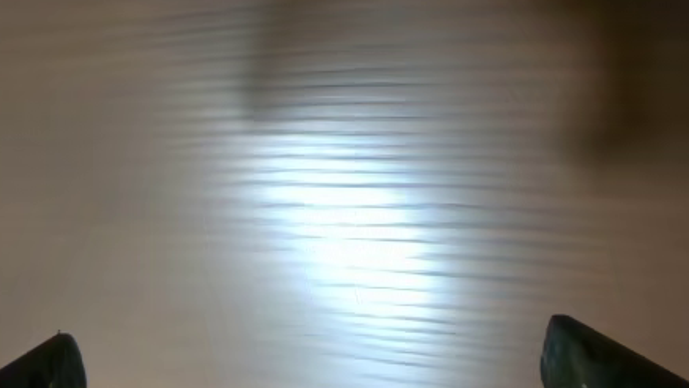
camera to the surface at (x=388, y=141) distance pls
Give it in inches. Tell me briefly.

In this image, the depth of the surface at (x=388, y=141) is roughly 4.9 in.

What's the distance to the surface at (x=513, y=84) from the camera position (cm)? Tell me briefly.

The surface at (x=513, y=84) appears at a camera distance of 11.6 cm.

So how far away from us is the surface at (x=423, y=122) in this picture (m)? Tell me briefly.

From the lens, the surface at (x=423, y=122) is about 0.122 m away.

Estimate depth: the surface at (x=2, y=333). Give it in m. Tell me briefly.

The camera is separated from the surface at (x=2, y=333) by 0.177 m.

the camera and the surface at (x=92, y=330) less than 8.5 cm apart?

Nope

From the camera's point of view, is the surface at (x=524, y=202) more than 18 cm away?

Nope

